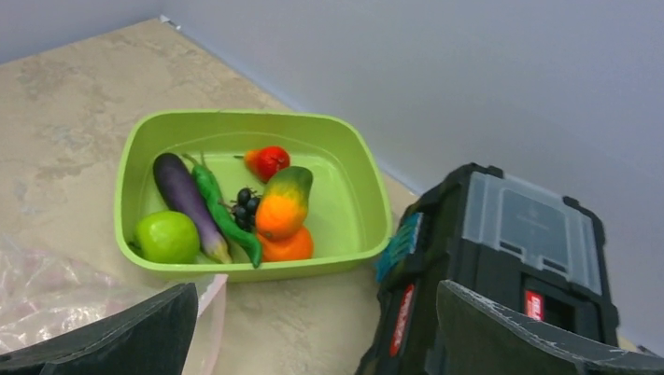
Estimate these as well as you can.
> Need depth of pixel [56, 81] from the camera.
0.702 m.
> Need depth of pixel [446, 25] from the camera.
0.558 m.
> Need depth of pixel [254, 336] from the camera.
0.496 m.
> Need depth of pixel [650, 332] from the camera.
0.611 m.
